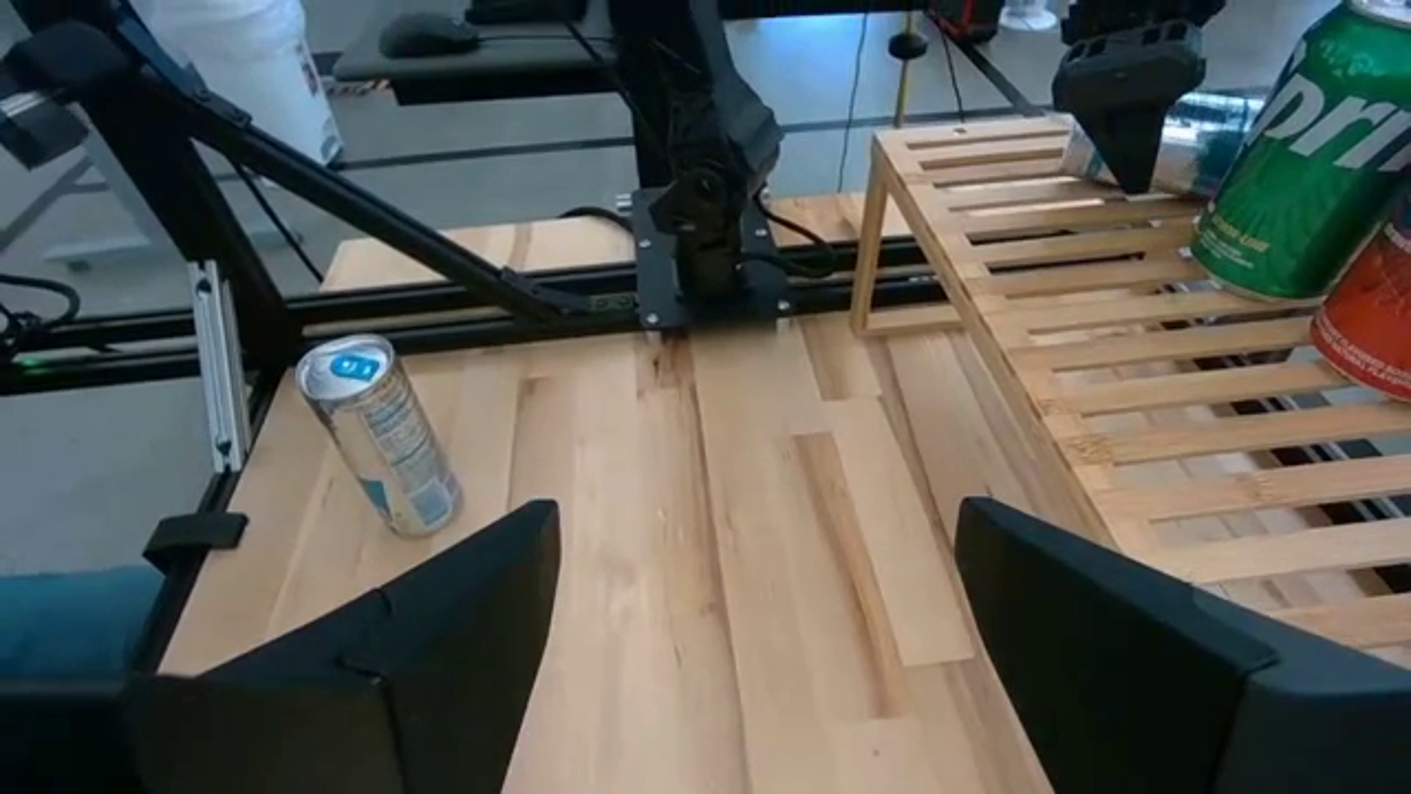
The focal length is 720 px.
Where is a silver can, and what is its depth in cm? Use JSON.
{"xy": [349, 373], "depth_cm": 38.0}
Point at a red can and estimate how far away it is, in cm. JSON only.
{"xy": [1363, 318], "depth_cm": 28.6}
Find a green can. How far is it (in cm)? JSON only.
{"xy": [1290, 217], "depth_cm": 30.6}
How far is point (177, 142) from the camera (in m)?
0.448
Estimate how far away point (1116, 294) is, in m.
0.351
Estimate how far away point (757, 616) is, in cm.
41.8
